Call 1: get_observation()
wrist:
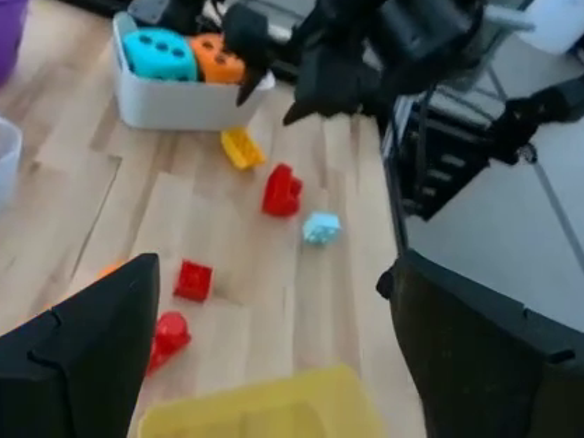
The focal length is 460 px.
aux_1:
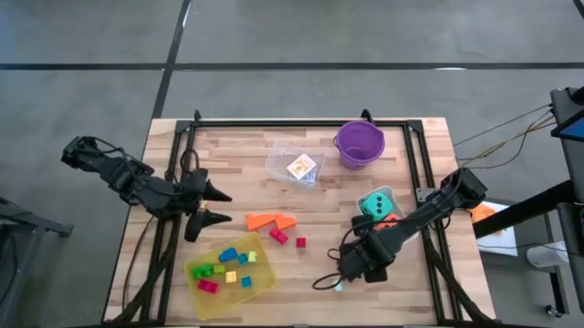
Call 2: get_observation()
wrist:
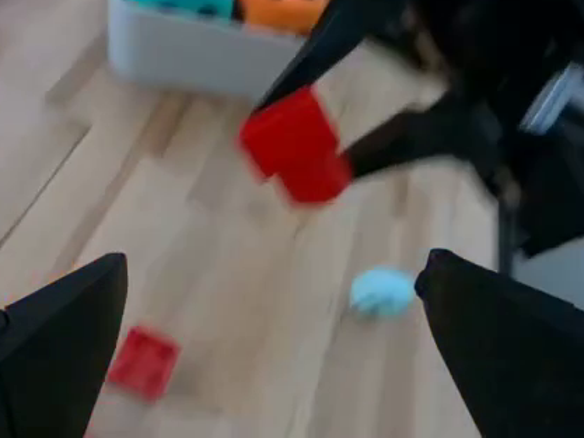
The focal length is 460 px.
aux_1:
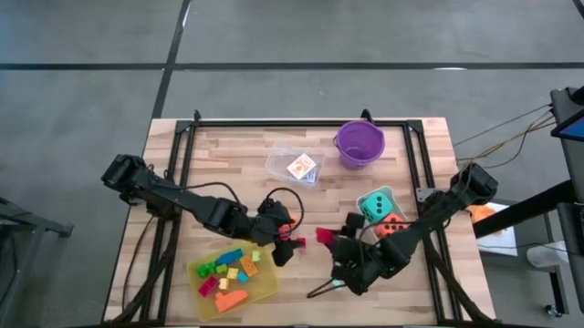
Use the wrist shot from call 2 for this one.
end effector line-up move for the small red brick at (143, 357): Left 60 mm and down 120 mm.
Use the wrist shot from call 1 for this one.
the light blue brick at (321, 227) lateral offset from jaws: Right 91 mm.
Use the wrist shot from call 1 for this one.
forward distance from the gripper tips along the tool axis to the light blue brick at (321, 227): 382 mm.
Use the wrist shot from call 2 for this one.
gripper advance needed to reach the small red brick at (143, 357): 111 mm.
